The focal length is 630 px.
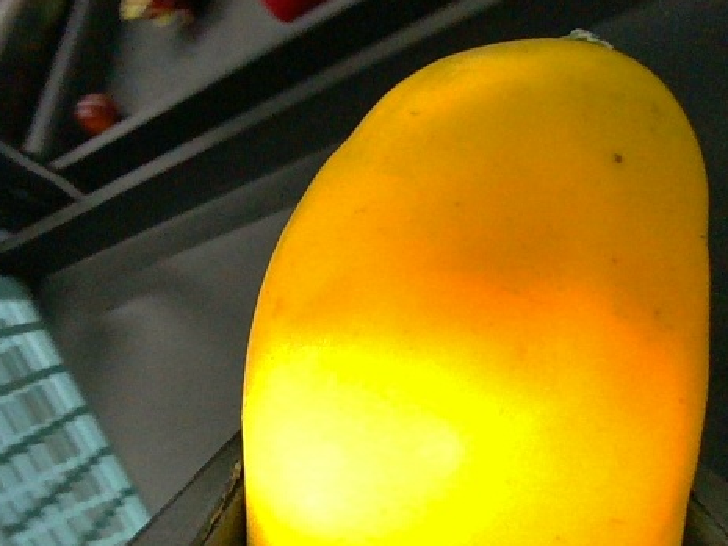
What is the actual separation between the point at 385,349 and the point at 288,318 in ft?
0.04

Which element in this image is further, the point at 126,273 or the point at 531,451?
the point at 126,273

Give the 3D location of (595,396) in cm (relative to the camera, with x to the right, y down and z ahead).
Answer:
(2.5, 1.3, 6.6)

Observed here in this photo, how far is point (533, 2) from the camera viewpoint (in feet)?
1.68

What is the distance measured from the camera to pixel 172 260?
738 mm

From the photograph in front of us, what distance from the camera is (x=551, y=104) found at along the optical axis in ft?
0.25

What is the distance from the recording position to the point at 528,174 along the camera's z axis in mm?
72

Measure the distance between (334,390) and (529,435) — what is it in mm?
22

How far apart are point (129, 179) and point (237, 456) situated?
71.9cm

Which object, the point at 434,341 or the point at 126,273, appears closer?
the point at 434,341

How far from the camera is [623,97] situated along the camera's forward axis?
0.08m

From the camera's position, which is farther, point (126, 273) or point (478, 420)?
point (126, 273)

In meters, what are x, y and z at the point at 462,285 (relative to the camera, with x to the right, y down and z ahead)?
(0.011, 0.001, 0.068)

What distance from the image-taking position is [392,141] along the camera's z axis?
0.08m

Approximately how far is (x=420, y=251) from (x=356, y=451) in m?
0.02

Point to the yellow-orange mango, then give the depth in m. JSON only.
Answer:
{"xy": [479, 369], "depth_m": 0.065}

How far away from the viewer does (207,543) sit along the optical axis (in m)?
0.07

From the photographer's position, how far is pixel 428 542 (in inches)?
2.55
